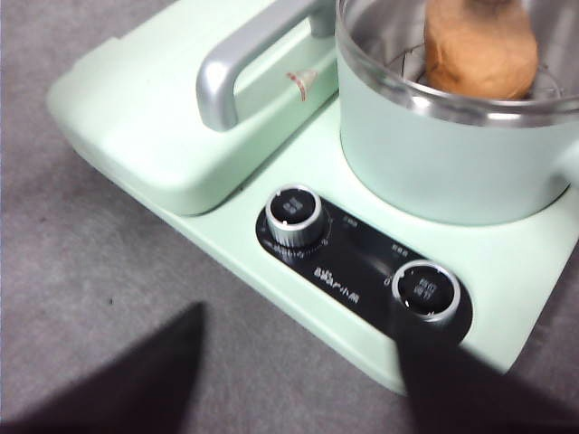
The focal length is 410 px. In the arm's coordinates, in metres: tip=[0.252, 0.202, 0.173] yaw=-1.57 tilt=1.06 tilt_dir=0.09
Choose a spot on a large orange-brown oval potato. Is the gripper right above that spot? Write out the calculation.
Large orange-brown oval potato: pixel (481, 42)
Spot straight below the gripper: (336, 426)
Error right in the picture ≈ 0.092 m
Error up in the picture ≈ 0.145 m
Picture right, in the arm's axes = (cos(yaw), sin(yaw)) = (cos(-1.57), sin(-1.57)) = (0.001, -1.000)
Picture up, in the arm's axes = (-sin(yaw), cos(yaw)) = (1.000, 0.001)
Move = error right × picture right + error up × picture up = 0.092 × (0.001, -1.000) + 0.145 × (1.000, 0.001) = (0.145, -0.092) m
New position = tip + move = (0.252, 0.202) + (0.145, -0.092) = (0.397, 0.110) m
Length of the move = √(0.145² + (-0.092)²) = 0.172 m
Lined up (within 0.02 m)? 0.172 ≥ 0.02, so no
